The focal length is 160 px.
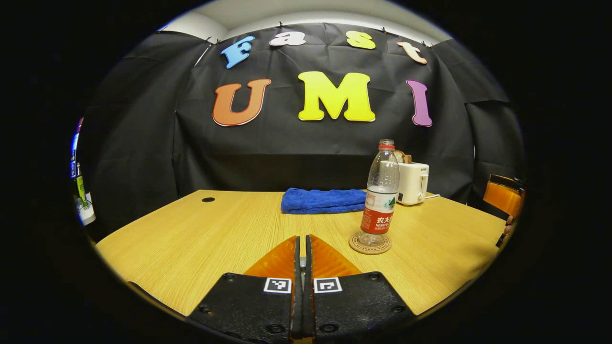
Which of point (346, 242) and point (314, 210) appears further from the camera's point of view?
point (314, 210)

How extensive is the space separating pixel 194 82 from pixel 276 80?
1.740 ft

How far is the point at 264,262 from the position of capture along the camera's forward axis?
0.304ft

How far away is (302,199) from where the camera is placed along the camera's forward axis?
17.33 inches

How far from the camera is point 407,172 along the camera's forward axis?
39.6 cm

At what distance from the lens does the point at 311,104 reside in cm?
56.9

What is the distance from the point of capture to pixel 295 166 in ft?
1.955

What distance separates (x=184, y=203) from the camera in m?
0.407

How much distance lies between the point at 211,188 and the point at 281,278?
719mm

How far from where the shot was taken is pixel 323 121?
57.3 centimetres

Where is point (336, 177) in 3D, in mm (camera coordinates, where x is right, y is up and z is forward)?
(129, -16, 603)

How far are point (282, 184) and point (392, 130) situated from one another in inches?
21.25

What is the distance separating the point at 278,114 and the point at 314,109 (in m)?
0.151

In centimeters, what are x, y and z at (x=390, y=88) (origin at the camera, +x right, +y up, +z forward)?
(40.2, 45.8, 52.6)

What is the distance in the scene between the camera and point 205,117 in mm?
587

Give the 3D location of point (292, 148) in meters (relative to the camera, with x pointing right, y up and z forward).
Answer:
(-0.046, 0.115, 0.584)

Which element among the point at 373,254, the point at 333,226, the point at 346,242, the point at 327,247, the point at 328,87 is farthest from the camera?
the point at 328,87

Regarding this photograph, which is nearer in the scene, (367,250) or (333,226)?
(367,250)

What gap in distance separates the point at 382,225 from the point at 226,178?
2.078 feet

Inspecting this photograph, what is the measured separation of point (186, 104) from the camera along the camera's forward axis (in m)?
0.562

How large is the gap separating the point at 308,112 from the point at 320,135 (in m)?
0.119

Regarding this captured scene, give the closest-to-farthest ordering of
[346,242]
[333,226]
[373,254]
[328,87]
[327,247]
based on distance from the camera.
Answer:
[327,247] < [373,254] < [346,242] < [333,226] < [328,87]
